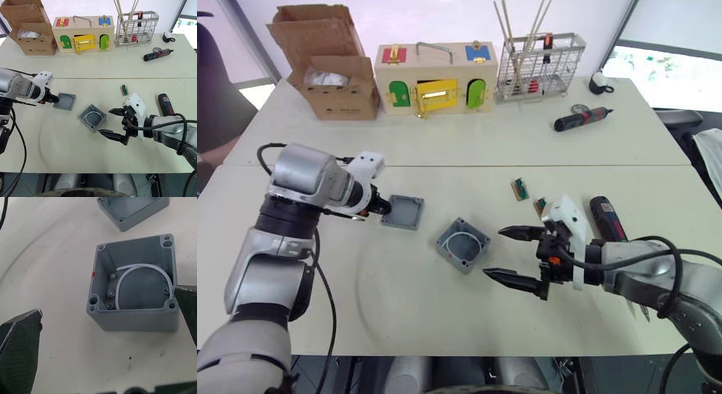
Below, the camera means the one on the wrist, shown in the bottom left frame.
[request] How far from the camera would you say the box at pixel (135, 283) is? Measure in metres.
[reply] 0.202
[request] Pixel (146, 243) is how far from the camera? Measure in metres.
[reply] 0.183
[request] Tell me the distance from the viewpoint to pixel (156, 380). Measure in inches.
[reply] 6.3
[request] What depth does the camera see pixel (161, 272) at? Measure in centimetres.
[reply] 19.1
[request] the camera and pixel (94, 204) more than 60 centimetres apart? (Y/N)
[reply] N
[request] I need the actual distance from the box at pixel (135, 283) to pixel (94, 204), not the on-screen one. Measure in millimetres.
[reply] 174
